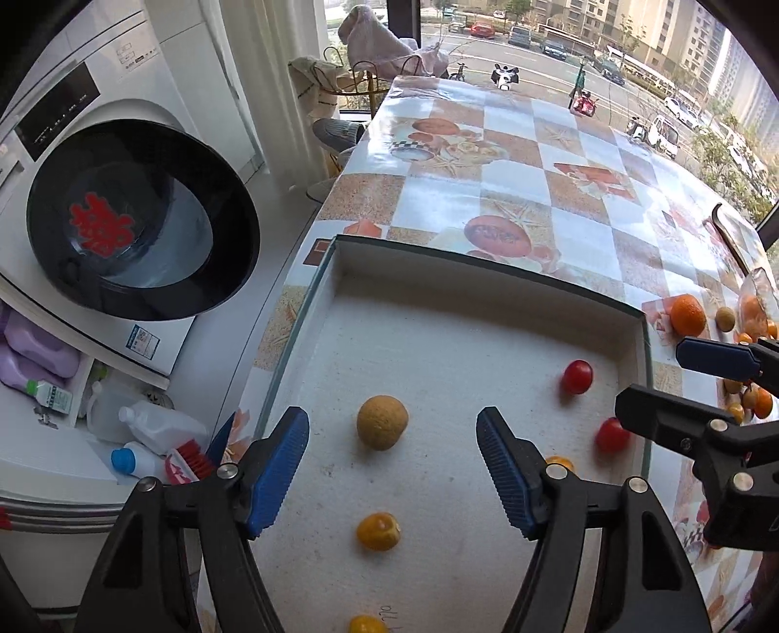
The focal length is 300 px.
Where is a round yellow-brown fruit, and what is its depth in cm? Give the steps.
Pixel: (382, 418)
Opposite edges: (360, 408), (401, 434)
Size in pixels = sqrt((401 - 360)^2 + (434 - 408)^2) = 49 px
Physical size: about 2.4 cm
Depth = focal length * physical size / size in pixels = 300 * 2.4 / 49 = 14.7 cm
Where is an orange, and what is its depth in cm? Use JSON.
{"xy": [377, 530], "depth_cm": 12.1}
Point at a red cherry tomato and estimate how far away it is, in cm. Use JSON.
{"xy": [577, 377], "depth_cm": 15.0}
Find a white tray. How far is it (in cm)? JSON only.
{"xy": [453, 335], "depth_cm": 18.0}
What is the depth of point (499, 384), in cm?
16.7
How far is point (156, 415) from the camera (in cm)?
54.6
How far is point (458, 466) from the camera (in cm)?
14.9
